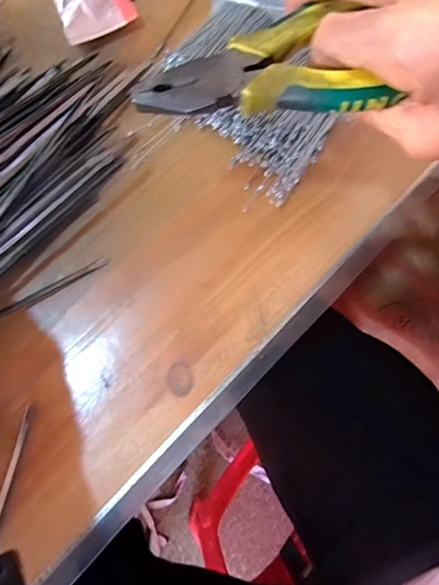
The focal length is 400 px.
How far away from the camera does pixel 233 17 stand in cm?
27.5

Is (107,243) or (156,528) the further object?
(156,528)

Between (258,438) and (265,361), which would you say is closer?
(265,361)

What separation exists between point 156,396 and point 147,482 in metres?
0.05

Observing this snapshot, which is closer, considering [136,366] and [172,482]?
[136,366]

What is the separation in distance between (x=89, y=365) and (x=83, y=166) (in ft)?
0.44

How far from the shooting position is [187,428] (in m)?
0.26

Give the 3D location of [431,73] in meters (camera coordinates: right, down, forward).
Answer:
(0.071, -0.074, 0.136)

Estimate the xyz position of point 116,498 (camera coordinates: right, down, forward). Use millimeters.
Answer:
(-65, 128, 250)

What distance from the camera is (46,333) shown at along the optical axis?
0.872 feet

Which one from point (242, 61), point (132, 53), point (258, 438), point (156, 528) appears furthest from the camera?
point (156, 528)

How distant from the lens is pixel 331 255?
11.07 inches

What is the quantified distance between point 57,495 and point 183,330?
130mm

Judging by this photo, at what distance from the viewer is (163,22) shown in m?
0.30

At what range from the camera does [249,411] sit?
42.0cm

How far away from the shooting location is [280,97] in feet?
0.54

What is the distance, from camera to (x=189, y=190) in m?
0.28

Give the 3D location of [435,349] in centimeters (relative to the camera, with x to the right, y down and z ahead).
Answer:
(29.1, 7.6, 56.0)

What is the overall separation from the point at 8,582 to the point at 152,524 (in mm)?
679

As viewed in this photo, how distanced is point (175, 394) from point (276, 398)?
0.634 feet

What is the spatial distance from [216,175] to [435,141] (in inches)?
5.95

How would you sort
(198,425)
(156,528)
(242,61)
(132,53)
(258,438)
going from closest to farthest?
(242,61)
(198,425)
(132,53)
(258,438)
(156,528)

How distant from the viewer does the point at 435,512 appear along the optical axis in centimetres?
38.4
